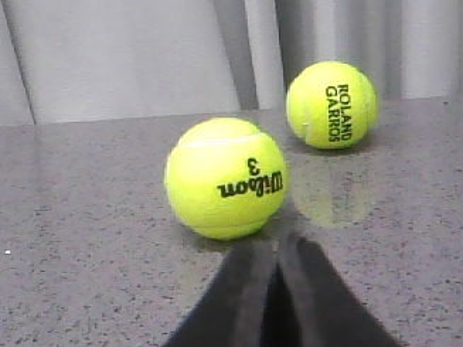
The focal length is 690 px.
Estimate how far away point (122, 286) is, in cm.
35.0
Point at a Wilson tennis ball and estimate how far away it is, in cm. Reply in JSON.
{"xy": [225, 169], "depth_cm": 36.1}
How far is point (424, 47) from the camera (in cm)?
65.2
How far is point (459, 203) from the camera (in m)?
0.419
